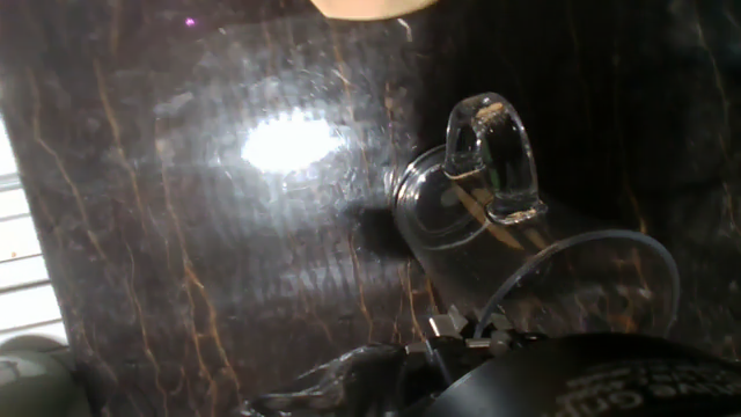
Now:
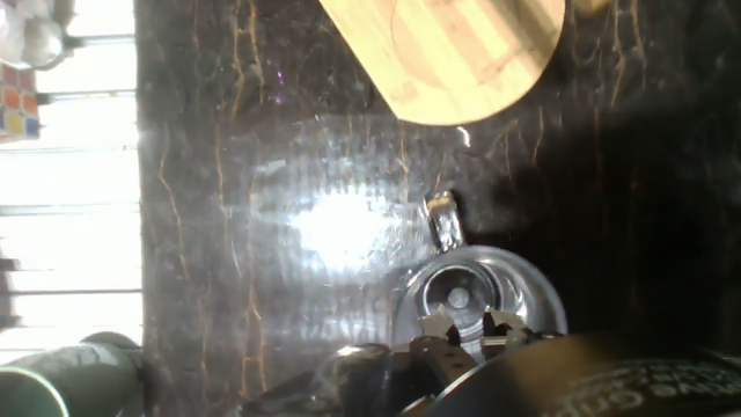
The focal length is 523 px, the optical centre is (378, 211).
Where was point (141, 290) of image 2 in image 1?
[50, 280]
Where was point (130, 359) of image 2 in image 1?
[59, 362]
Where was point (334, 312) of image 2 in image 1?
[289, 265]
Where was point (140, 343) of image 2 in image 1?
[66, 341]
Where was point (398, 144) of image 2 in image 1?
[332, 50]
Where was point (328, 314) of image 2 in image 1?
[283, 269]
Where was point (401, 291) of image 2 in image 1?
[363, 226]
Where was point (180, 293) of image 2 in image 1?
[98, 276]
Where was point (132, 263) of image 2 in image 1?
[30, 250]
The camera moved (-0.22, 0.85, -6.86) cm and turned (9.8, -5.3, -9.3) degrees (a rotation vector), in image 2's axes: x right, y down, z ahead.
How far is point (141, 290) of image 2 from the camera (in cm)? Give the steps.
Same point in image 1: (50, 280)
Lens distortion: small
With the camera's turn undone = (50, 280) rotated by (-9.8, 5.3, 9.3) degrees = (92, 318)
Disparity in x = 92 − 141 = -49 px
Pixels from centre = 92 − 378 = -286 px
Depth = (focal length × move right − pixels from centre × move ahead) / disparity = (523 × (-0.22) − (-286) × (-6.86)) / (-49) = (-115.06 − 1961.96) / (-49) = -2077.02 / (-49) = 42.4 cm
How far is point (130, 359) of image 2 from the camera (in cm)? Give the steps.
Same point in image 1: (59, 362)
Lens distortion: small
With the camera's turn undone = (59, 362) rotated by (-9.8, 5.3, 9.3) degrees = (79, 402)
Disparity in x = 79 − 130 = -51 px
Pixels from centre = 79 − 378 = -299 px
Depth = (focal length × move right − pixels from centre × move ahead) / disparity = (523 × (-0.22) − (-299) × (-6.86)) / (-51) = (-115.06 − 2051.14) / (-51) = -2166.2 / (-51) = 42.5 cm
